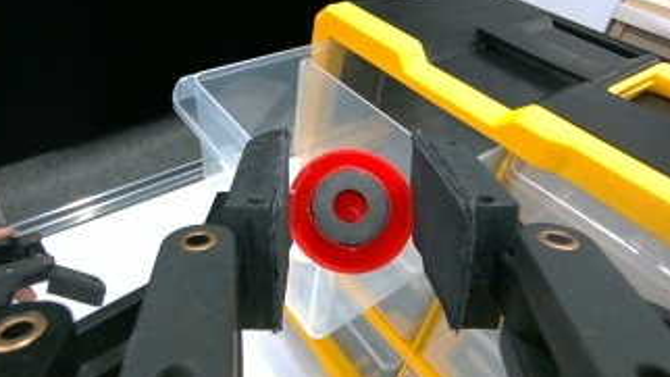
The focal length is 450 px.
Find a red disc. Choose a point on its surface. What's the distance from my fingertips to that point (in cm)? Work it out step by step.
Where the fingertips would meet: pixel (349, 165), depth ≈ 11.2 cm
Red disc: pixel (346, 259), depth ≈ 11.0 cm
Forward = object depth − fingertip depth = 11.0 − 11.2 = -0.2 cm
Right of the fingertips ≈ -0.1 cm
Down from the fingertips ≈ 2.3 cm
Total distance = √(forward² + right² + down²) = √((-0.2)² + (-0.1)² + 2.3²) = 2.3 cm
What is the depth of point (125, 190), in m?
1.443
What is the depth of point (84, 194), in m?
1.387
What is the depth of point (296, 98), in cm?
27.8
